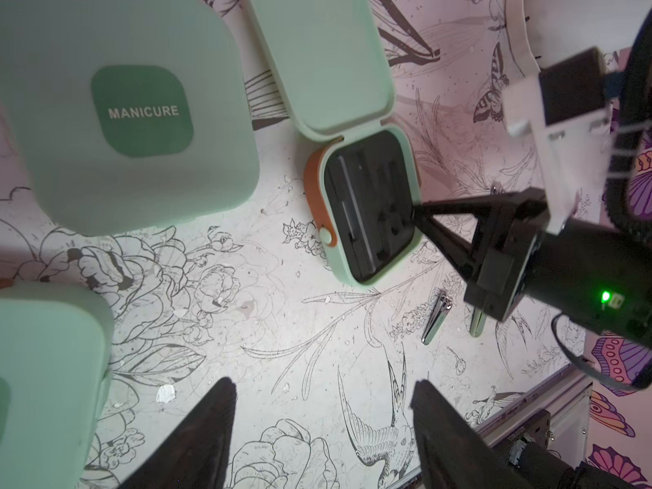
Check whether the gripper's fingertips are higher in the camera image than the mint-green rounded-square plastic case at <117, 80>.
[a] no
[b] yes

[a] no

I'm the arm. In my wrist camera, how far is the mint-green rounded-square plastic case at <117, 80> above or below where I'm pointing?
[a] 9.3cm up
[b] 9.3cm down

[a] 9.3cm up

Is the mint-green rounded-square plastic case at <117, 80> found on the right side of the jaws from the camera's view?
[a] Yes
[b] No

[b] No

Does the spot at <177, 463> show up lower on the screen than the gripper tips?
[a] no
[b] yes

[b] yes

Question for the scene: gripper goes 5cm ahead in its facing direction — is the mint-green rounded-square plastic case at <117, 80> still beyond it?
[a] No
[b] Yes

[b] Yes

